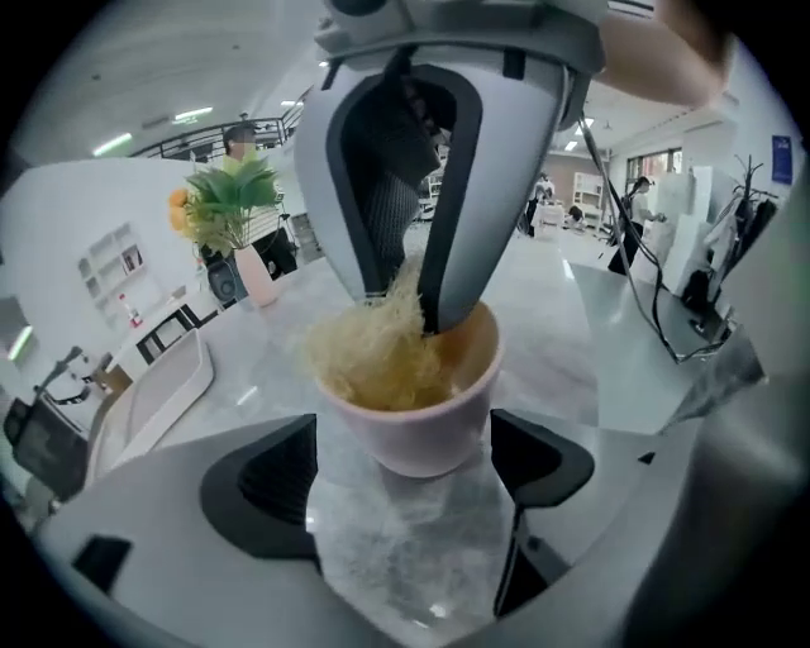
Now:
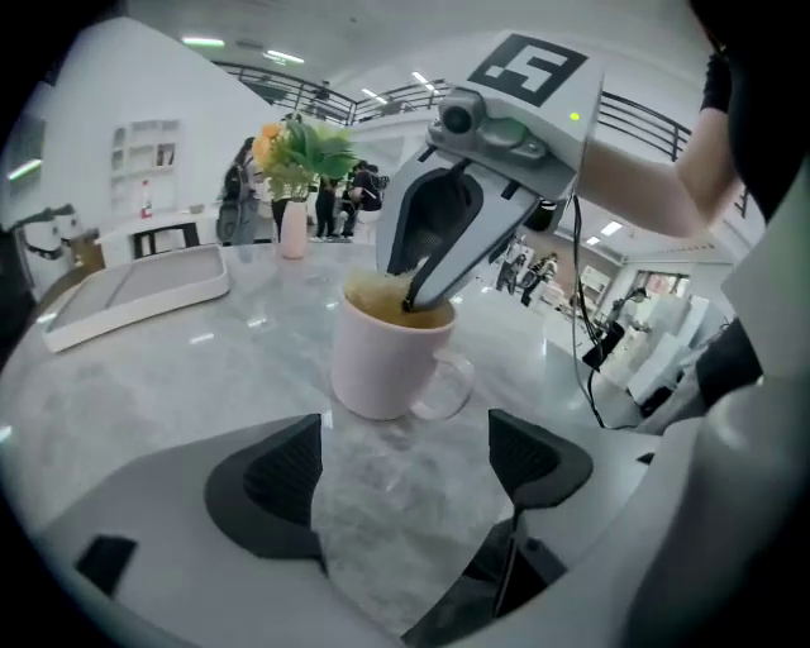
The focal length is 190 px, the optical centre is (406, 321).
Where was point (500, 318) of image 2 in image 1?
[512, 270]
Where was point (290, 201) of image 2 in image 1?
[236, 251]
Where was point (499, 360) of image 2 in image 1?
[529, 332]
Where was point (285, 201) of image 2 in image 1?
[232, 253]
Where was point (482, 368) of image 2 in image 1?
[512, 356]
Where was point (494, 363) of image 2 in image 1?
[524, 341]
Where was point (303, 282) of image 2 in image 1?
[281, 329]
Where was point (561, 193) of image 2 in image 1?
moved
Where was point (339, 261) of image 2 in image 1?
[316, 282]
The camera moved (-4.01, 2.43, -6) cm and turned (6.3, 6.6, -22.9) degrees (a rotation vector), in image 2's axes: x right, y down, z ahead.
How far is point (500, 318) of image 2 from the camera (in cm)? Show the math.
In image 1: (512, 270)
Lens distortion: too large to triangulate
Depth ~ 40.9 cm
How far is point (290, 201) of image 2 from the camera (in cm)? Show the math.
In image 1: (236, 251)
Lens distortion: too large to triangulate
Depth ~ 33.3 cm
